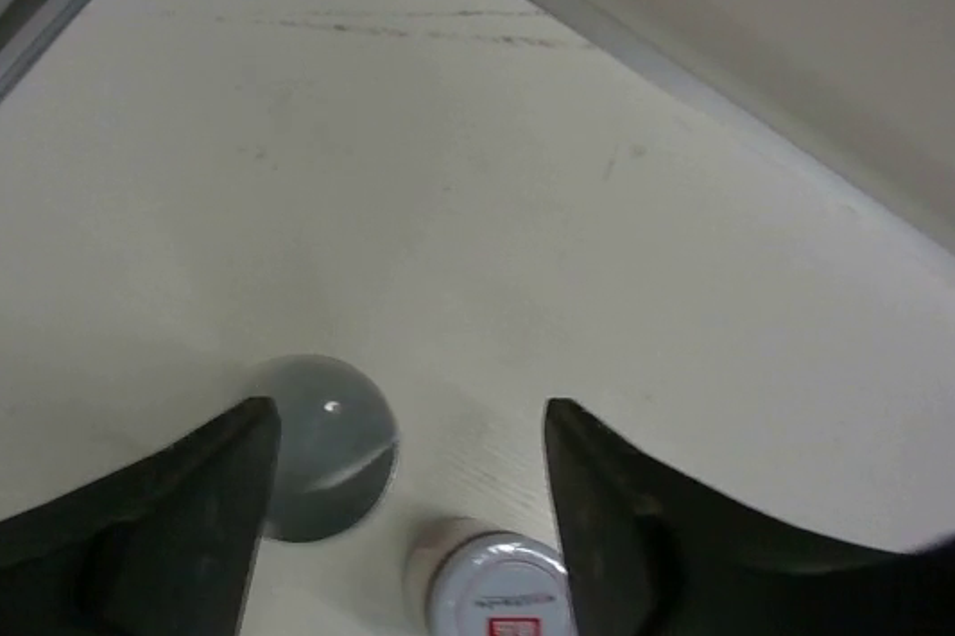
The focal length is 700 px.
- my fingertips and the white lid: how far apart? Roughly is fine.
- 15 centimeters
